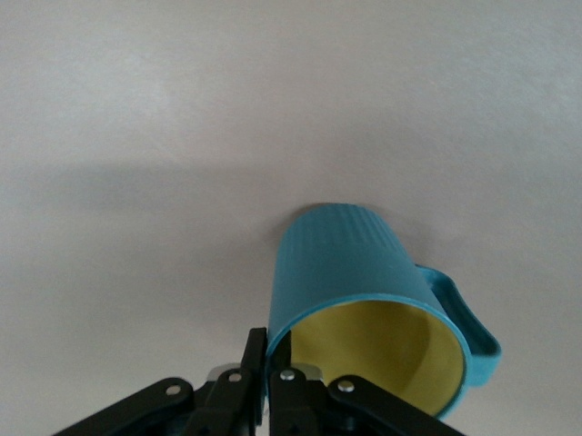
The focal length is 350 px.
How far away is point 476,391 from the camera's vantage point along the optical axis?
0.785ft

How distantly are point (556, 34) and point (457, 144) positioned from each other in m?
0.07

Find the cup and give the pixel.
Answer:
(365, 301)

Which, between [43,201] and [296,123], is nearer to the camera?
[296,123]

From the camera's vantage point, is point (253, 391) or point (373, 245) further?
point (373, 245)

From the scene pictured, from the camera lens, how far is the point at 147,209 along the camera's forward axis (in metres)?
0.24

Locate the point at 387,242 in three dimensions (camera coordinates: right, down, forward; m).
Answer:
(0.048, 0.012, 0.179)

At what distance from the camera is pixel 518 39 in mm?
188

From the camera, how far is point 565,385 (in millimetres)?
232

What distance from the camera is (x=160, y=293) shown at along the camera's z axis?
25.3 cm

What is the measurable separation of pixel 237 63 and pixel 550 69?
0.567ft

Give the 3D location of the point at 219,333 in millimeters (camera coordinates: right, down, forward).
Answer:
(-54, 83, 255)

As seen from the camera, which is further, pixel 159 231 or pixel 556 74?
pixel 159 231

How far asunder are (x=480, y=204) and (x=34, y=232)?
0.998 feet

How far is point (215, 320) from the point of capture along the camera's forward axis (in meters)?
0.25

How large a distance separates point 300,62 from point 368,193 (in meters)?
0.09

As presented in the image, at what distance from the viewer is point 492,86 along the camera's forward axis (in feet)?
0.64

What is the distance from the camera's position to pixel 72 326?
0.27m
